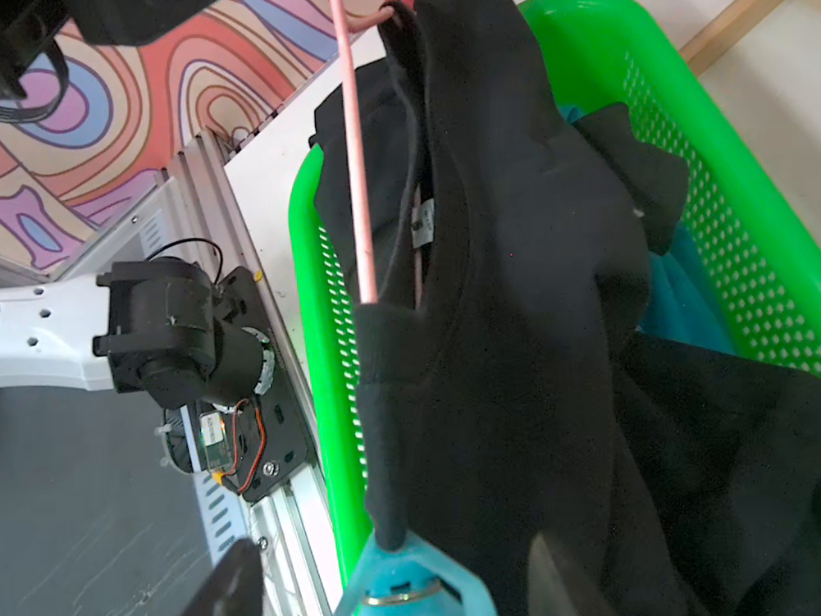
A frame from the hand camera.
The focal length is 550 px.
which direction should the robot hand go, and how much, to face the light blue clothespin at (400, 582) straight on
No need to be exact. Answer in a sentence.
Adjust 0.00 metres to the left and 0.03 metres down.
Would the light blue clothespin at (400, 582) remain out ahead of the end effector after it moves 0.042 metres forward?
no
